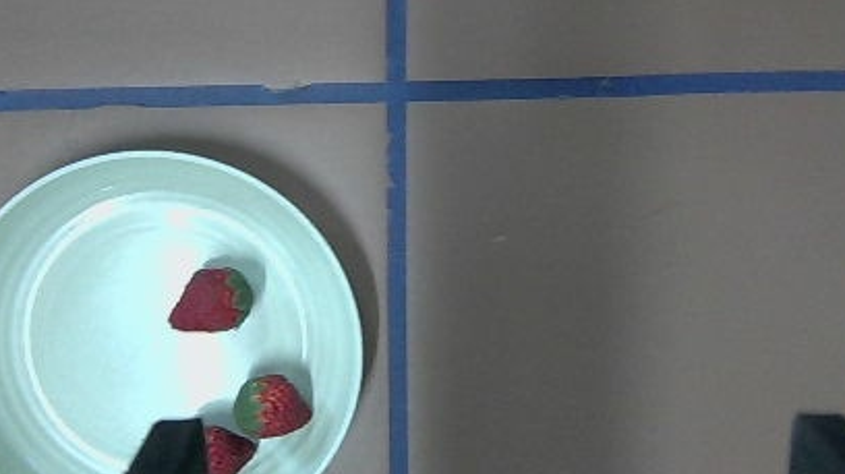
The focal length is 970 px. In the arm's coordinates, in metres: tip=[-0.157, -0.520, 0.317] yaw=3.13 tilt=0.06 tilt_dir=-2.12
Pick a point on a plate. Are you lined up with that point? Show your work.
Plate: pixel (67, 363)
Going straight down, the gripper lands at: (446, 186)
Gap right in the image: about -0.188 m
Gap up in the image: about -0.083 m
Image right, in the arm's axes = (cos(yaw), sin(yaw)) = (cos(3.13), sin(3.13)) = (-1.000, 0.012)
Image up, in the arm's axes = (-sin(yaw), cos(yaw)) = (-0.012, -1.000)
Move = gap right * image right + gap up * image up = -0.188 * (-1.000, 0.012) + (-0.083) * (-0.012, -1.000) = (0.189, 0.081) m
New position = tip + move = (-0.157, -0.520) + (0.189, 0.081) = (0.032, -0.439) m
Distance to move = sqrt(0.189^2 + 0.081^2) = 0.206 m
Lined up (within 0.02 m)? 0.206 >= 0.02, so no
